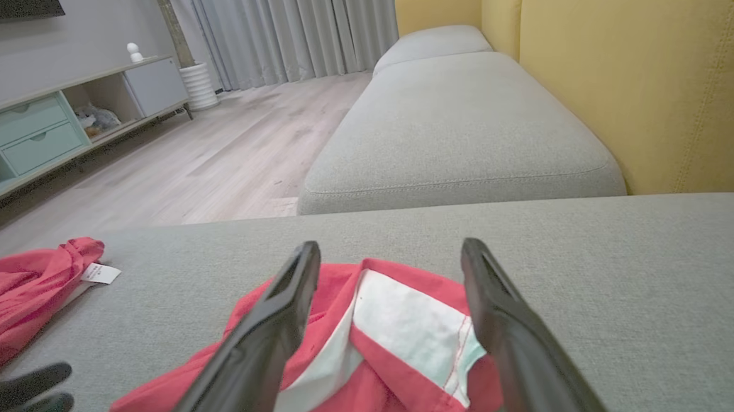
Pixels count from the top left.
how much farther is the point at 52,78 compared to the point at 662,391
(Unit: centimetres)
Around 211.8 cm
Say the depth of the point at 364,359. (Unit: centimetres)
Around 18.4 cm
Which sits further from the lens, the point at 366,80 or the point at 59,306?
The point at 366,80
